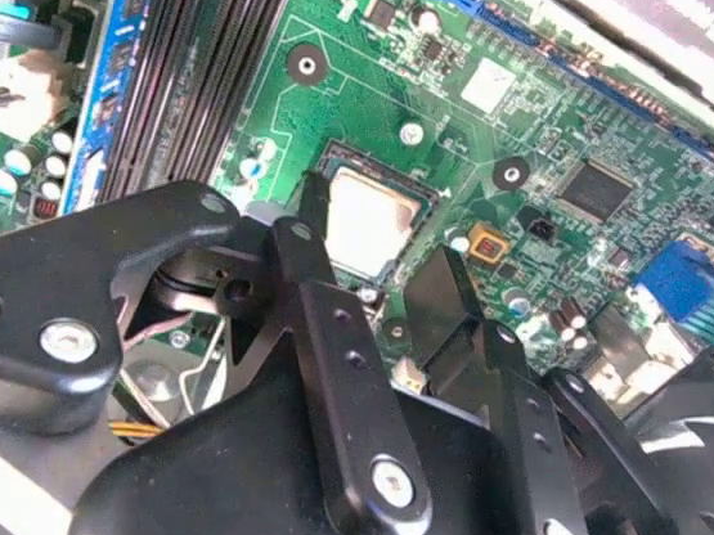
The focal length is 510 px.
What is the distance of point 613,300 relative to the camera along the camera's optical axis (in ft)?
0.656

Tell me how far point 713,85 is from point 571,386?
0.232 feet

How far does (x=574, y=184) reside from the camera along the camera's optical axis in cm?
17.1

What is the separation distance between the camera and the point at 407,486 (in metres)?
0.066

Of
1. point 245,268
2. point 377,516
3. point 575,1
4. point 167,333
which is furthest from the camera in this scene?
point 167,333

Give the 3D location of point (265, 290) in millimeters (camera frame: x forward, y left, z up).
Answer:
(108, 20, -5)

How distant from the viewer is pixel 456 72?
15.3 centimetres

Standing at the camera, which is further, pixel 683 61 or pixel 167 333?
pixel 167 333

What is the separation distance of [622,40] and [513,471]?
0.072 m

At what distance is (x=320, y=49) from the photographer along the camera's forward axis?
14.8 cm

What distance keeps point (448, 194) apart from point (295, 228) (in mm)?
76

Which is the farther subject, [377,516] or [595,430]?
[595,430]

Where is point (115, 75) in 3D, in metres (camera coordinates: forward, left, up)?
(0.131, 0.064, 0.051)

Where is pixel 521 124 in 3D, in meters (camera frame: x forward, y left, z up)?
(0.162, -0.052, 0.045)

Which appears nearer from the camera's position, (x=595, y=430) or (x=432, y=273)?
(x=595, y=430)

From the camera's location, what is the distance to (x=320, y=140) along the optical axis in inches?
6.41

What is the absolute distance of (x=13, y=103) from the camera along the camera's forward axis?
129 mm

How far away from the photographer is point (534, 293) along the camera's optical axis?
19.7 centimetres

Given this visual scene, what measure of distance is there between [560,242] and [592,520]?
103mm

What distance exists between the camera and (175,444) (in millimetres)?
62

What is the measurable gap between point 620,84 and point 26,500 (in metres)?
0.134

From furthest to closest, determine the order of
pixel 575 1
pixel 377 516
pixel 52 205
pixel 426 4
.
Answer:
1. pixel 52 205
2. pixel 426 4
3. pixel 575 1
4. pixel 377 516

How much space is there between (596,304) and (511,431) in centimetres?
13.0
